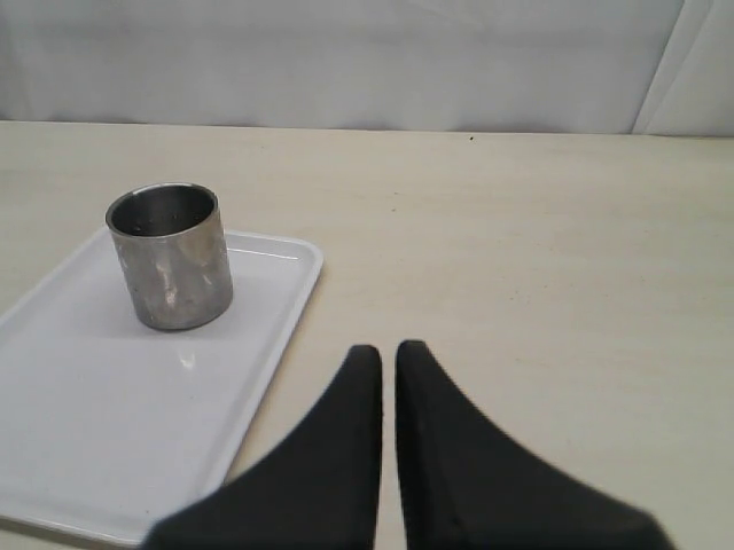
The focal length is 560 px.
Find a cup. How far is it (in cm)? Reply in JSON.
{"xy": [168, 256], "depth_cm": 36.1}
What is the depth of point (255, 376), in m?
0.365
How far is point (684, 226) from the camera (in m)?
0.534
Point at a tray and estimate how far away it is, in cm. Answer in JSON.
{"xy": [104, 425], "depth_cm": 33.1}
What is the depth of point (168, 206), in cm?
42.0
